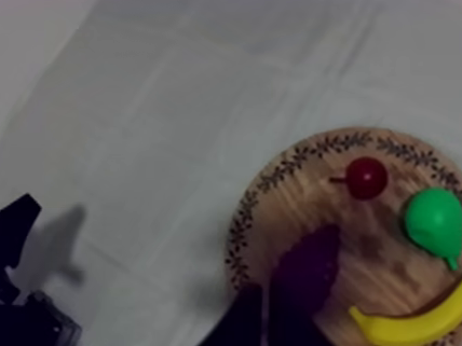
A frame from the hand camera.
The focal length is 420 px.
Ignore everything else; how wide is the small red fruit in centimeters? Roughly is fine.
roughly 5 centimeters
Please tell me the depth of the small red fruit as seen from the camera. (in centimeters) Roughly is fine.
roughly 44 centimeters
